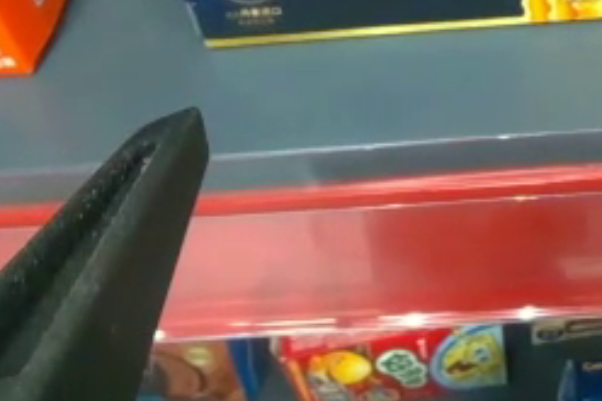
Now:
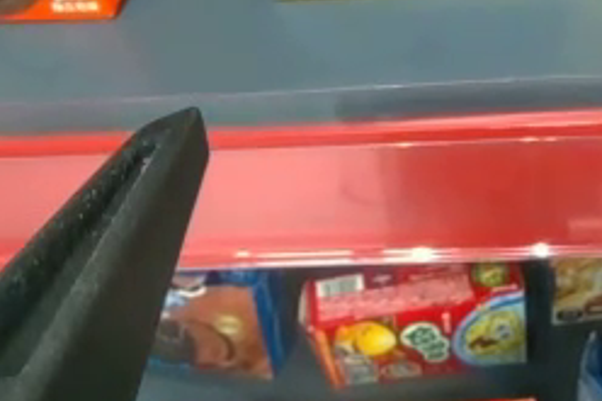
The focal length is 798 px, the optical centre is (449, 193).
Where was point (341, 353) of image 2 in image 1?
[315, 382]
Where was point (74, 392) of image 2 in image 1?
on the gripper
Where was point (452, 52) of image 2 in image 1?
[393, 104]
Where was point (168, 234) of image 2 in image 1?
on the gripper
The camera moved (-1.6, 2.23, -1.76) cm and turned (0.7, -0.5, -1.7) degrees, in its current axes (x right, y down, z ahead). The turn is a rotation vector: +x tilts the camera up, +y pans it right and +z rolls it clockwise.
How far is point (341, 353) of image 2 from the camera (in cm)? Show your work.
Same point in image 1: (315, 382)
Lens distortion: small
Without the rotation = (315, 382) rotated by (-0.7, 0.5, 1.7) degrees = (316, 388)
Disparity in y = 388 - 353 = 35 px
Pixels from centre = 388 - 193 = 195 px
Depth = (focal length * move down - pixels from centre * move ahead) / disparity = (798 * 2.23 - 195 * (-1.76)) / 35 = (1779.54 - (-343.2)) / 35 = 2122.74 / 35 = 60.6 cm
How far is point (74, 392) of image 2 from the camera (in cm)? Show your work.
Same point in image 1: it moves with the camera, so can't triangulate
Estimated depth: about 8.3 cm
